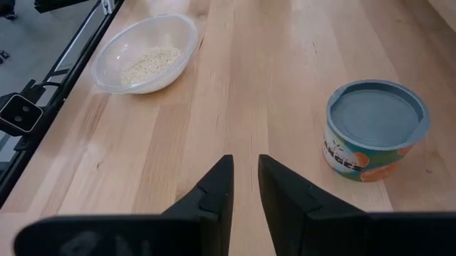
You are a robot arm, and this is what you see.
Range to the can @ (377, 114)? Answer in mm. 175mm.
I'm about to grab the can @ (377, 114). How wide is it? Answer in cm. Close to 6.5cm.
